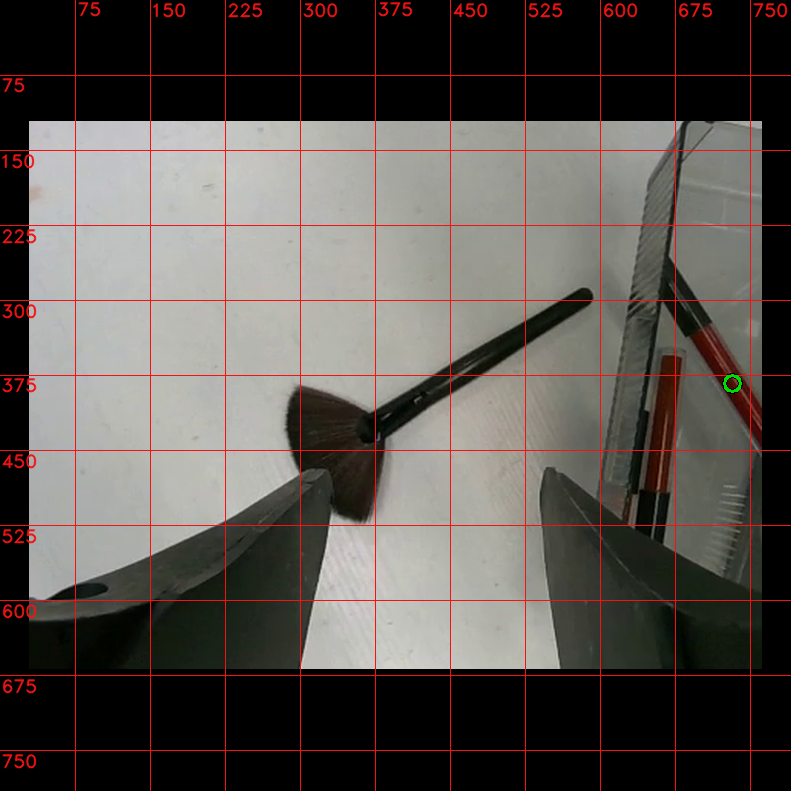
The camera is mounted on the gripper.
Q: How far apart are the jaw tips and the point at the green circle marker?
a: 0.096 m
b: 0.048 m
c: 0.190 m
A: c
